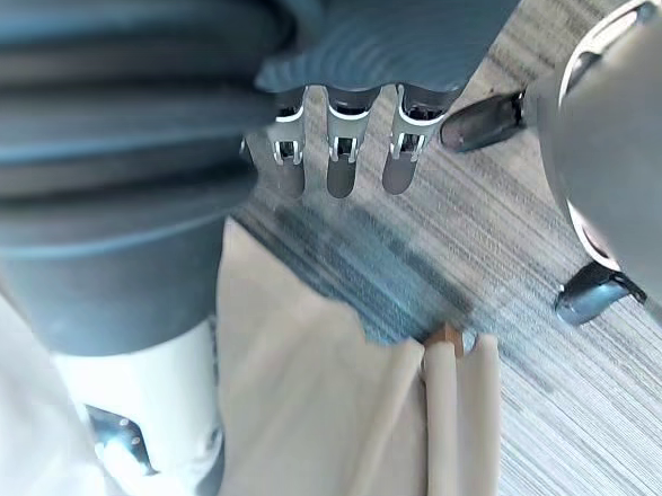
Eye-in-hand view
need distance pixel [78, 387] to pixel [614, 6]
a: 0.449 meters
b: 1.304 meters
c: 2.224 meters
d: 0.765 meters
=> d
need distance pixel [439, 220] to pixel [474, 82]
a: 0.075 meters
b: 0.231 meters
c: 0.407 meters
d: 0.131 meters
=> b
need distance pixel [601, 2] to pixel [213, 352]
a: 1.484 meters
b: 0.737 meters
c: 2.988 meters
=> b
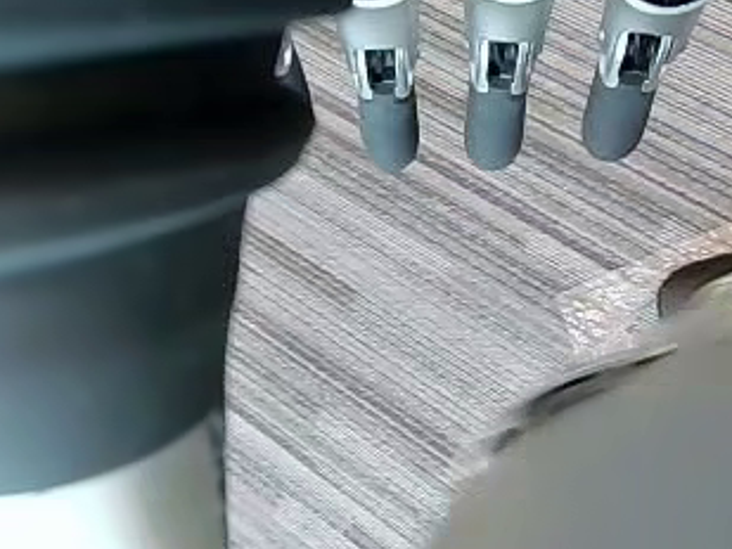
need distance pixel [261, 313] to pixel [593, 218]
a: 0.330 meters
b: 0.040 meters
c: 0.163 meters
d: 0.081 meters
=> a
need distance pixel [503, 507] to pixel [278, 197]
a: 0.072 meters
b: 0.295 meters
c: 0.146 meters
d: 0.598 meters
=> d
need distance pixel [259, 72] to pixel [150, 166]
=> 0.013 meters
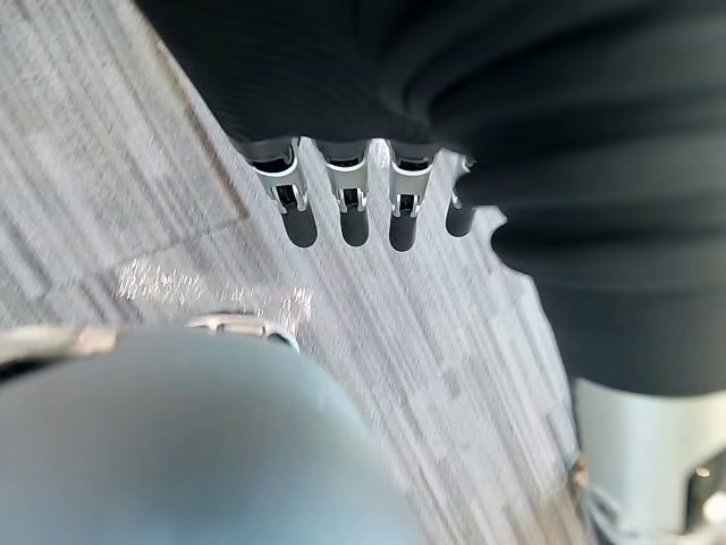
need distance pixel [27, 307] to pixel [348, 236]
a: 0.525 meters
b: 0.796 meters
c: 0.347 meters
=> a
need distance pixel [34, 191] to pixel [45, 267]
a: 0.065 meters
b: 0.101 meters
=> b
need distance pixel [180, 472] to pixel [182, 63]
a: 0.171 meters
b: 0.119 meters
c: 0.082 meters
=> b
